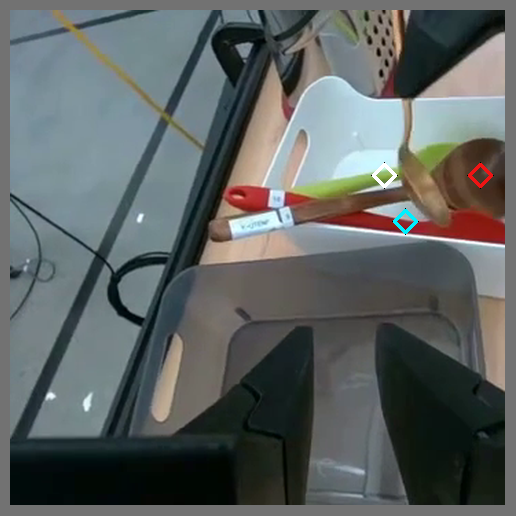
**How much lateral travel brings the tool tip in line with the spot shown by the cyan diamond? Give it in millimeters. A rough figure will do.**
right by 58 mm

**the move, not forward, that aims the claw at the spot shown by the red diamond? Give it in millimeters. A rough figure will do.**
right by 118 mm, then up by 6 mm

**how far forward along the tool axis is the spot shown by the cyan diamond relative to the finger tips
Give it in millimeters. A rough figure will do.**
182 mm

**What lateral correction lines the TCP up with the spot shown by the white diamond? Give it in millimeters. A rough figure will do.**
right by 51 mm

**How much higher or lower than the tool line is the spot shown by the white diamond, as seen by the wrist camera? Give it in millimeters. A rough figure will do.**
up by 5 mm

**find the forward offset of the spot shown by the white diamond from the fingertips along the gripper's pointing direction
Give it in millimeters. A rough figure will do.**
224 mm

